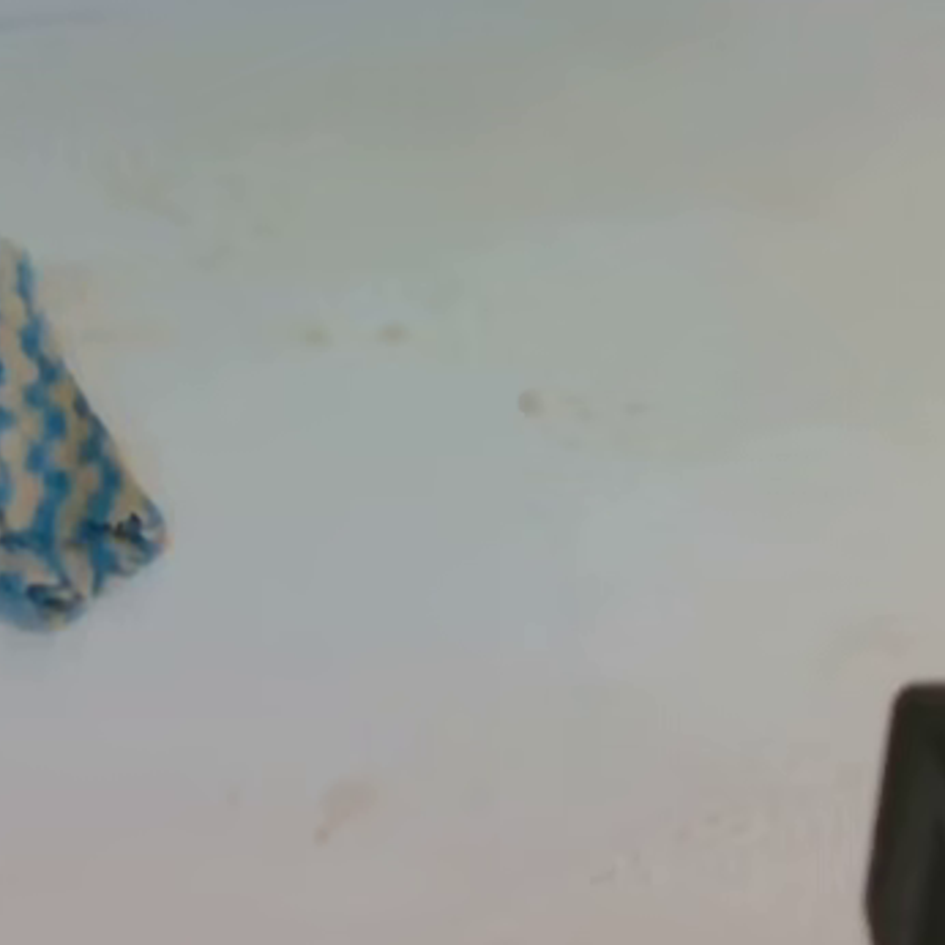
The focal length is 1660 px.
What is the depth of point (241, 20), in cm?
56.4
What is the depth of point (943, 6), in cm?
49.8
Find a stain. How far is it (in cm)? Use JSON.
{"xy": [353, 796], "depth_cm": 30.9}
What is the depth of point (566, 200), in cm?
45.4
